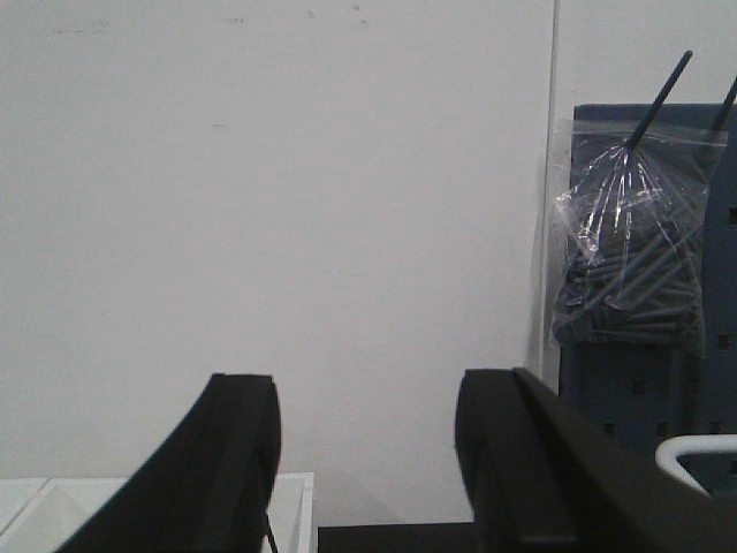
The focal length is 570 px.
**Which is the more faraway one, the spot at pixel (690, 506) or the spot at pixel (58, 22)?**
The spot at pixel (58, 22)

**From the spot at pixel (58, 22), how far is the spot at pixel (86, 46)? Roughly is fine. Don't use digits.**
Four centimetres

**Please report the distance between the lens and the spot at pixel (85, 111). Roughly is fine. Don't use digits.**
Sixty-eight centimetres

